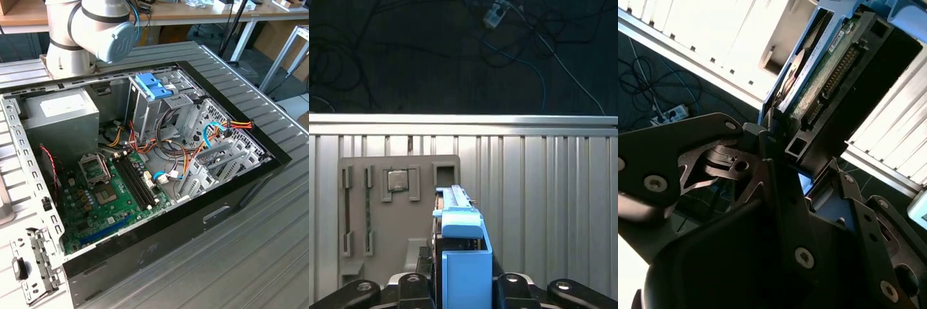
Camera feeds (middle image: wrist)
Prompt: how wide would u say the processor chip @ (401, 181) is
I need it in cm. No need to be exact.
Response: 3

